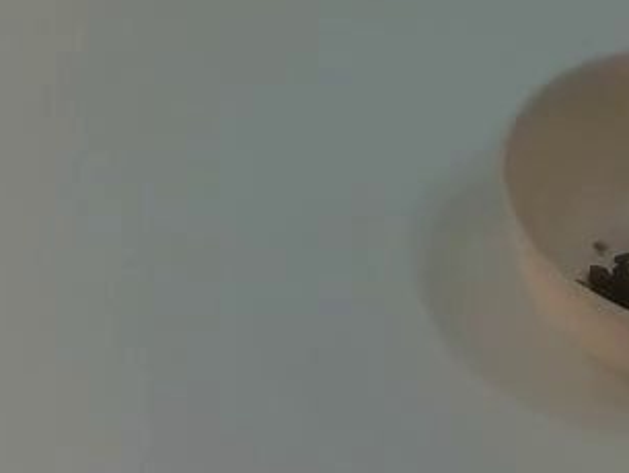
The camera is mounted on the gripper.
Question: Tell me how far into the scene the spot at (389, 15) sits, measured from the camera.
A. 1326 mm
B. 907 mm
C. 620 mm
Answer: C

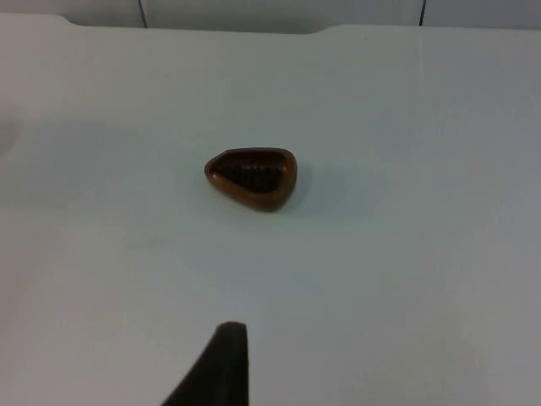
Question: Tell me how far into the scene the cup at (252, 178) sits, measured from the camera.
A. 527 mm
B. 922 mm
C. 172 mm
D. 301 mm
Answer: A

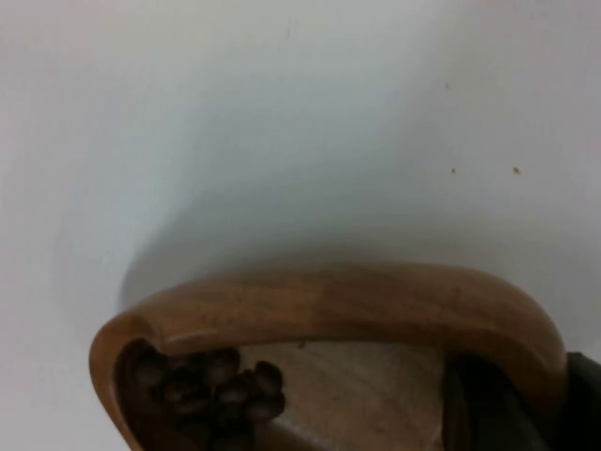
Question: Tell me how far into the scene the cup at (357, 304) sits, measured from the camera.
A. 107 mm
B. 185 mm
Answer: A

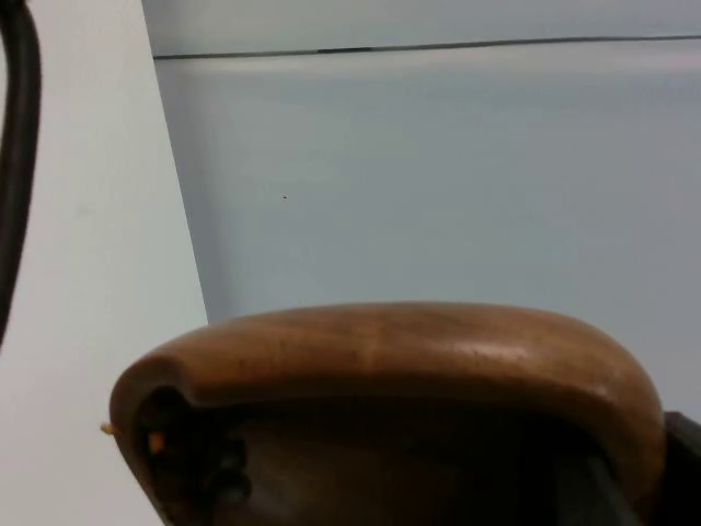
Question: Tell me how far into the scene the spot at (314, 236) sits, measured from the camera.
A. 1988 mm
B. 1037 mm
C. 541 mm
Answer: C

